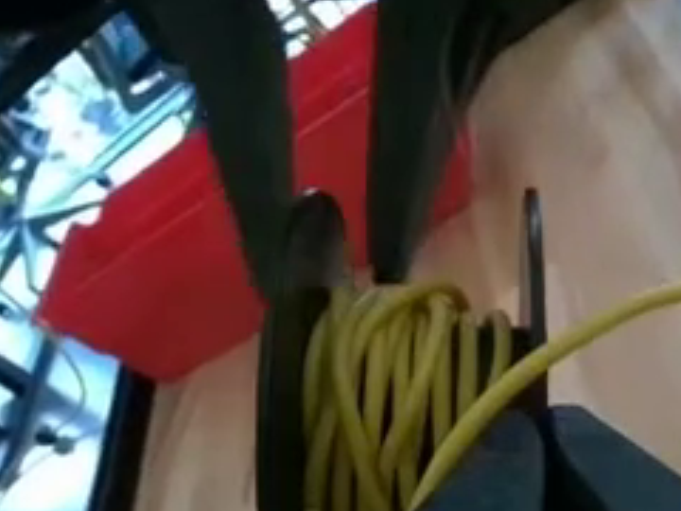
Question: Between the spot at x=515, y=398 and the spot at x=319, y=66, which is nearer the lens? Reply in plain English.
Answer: the spot at x=515, y=398

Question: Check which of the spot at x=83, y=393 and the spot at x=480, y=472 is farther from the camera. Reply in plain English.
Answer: The spot at x=83, y=393.

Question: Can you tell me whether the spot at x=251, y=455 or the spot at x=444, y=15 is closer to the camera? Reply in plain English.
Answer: The spot at x=444, y=15 is in front.

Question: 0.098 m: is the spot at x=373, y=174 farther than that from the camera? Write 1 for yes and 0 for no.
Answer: 1

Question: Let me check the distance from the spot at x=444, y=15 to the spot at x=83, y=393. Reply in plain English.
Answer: Approximately 2.92 m.

